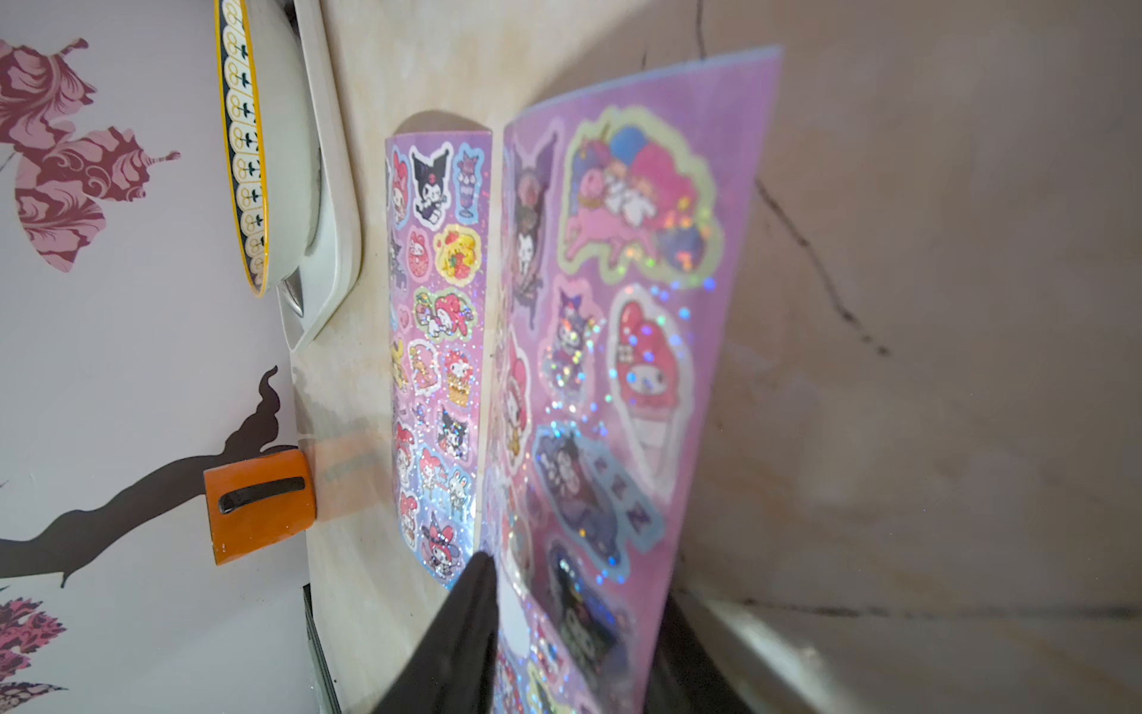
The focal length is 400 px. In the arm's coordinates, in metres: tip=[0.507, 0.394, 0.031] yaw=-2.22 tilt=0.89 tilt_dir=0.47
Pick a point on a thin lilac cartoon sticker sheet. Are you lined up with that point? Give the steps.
Thin lilac cartoon sticker sheet: at (438, 165)
Going straight down, the gripper lands at: (559, 571)
Gap right in the image ≈ -0.061 m
Gap up in the image ≈ 0.099 m
Image right, in the arm's axes = (cos(yaw), sin(yaw)) = (cos(-2.22), sin(-2.22)) = (-0.605, -0.797)
Image up, in the arm's axes = (-sin(yaw), cos(yaw)) = (0.797, -0.605)
Move = gap right × image right + gap up × image up = -0.061 × (-0.605, -0.797) + 0.099 × (0.797, -0.605) = (0.116, -0.011) m
Target = tip + move = (0.507, 0.394) + (0.116, -0.011) = (0.623, 0.383) m
Distance to move = √(0.116² + (-0.011)²) = 0.117 m
Lined up (within 0.02 m)? 0.117 ≥ 0.02, so no
